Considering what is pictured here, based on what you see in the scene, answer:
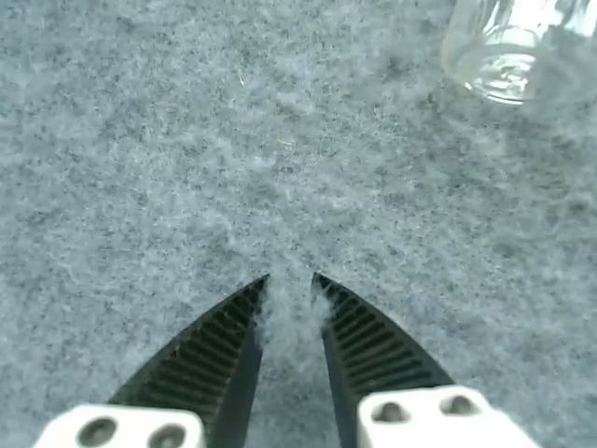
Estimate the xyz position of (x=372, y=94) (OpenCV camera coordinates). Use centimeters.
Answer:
(2.4, -4.1, 13.6)

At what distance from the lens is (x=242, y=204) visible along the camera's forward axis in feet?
0.453

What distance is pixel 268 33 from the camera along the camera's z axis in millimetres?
141

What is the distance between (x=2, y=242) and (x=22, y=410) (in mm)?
57

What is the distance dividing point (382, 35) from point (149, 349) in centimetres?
12.7

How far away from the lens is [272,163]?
0.452 ft

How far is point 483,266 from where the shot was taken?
12.9cm

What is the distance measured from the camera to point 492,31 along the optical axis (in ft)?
0.437

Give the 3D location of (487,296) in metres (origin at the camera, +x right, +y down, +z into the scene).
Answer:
(0.057, 0.022, 0.128)

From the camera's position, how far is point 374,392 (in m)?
0.084

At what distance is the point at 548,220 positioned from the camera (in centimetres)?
12.7

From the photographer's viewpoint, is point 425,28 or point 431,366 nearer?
point 431,366

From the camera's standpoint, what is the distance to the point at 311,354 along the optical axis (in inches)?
5.08

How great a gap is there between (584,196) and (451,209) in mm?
39

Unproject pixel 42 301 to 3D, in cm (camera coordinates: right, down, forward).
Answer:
(-8.7, 2.6, 14.3)

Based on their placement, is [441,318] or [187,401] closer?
[187,401]

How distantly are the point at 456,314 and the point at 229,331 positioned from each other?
0.228 ft

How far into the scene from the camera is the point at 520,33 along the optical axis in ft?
0.433

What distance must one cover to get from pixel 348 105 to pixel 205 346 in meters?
0.086

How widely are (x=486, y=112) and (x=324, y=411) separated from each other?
0.105m

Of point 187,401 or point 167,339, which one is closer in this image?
point 187,401
